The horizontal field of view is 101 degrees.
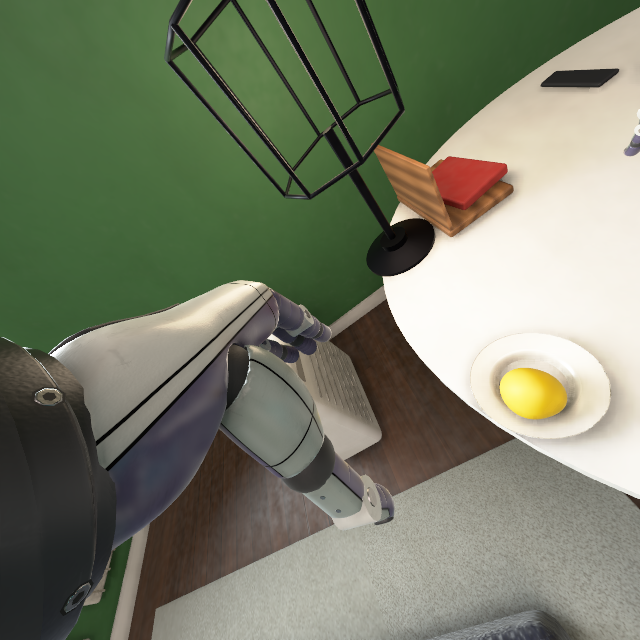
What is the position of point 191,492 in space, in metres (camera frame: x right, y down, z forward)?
(-0.950, 1.275, 1.928)

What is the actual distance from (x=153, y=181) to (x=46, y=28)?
41.1 centimetres

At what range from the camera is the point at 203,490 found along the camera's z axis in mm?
1862

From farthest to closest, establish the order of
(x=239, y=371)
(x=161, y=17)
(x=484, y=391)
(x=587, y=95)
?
(x=161, y=17), (x=587, y=95), (x=484, y=391), (x=239, y=371)

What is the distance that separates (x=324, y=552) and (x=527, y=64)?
223.3 centimetres

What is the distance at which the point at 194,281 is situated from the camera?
4.326 ft

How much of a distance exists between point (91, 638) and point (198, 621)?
759 millimetres

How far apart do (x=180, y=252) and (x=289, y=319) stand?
126.8 centimetres

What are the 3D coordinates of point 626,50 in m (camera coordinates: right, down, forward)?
(0.786, -0.691, 0.669)

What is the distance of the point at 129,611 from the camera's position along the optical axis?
1.690 m

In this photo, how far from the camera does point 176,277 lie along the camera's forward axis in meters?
1.282

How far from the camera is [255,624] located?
1.199 m

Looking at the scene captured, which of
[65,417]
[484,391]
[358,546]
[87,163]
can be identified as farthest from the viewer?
[358,546]

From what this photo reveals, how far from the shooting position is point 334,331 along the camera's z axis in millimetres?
1790

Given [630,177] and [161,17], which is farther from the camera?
[161,17]

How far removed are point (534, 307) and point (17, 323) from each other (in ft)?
6.548

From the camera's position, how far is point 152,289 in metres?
1.293

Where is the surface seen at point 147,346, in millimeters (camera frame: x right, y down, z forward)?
(-39, 6, 60)

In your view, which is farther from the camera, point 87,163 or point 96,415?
point 87,163

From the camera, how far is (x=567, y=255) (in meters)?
0.518

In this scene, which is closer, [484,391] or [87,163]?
[484,391]

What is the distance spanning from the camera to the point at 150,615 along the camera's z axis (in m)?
1.604

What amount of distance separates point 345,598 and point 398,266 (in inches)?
51.44
